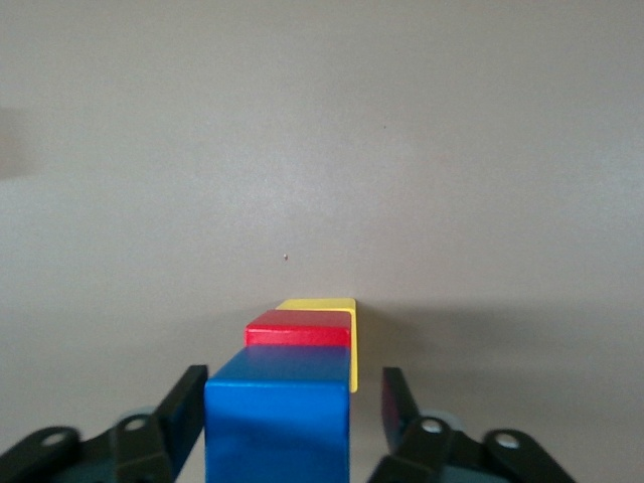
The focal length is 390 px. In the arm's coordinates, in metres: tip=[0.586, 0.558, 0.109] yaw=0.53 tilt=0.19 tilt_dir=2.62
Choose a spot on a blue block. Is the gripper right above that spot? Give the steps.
Blue block: pixel (277, 413)
Where the gripper would land: (298, 384)
Offset right in the picture ≈ -0.002 m
Offset up in the picture ≈ 0.003 m
Picture right, in the arm's axes = (cos(yaw), sin(yaw)) = (cos(0.53), sin(0.53)) = (0.863, 0.506)
Picture up, in the arm's axes = (-sin(yaw), cos(yaw)) = (-0.506, 0.863)
Move = offset right · picture right + offset up · picture up = -0.002 · (0.863, 0.506) + 0.003 · (-0.506, 0.863) = (-0.003, 0.002) m
Goal = tip + move = (0.586, 0.558) + (-0.003, 0.002) = (0.583, 0.560) m
Distance to move = √((-0.003)² + 0.002²) = 0.004 m
Lined up (within 0.02 m)? 0.004 < 0.02, so yes
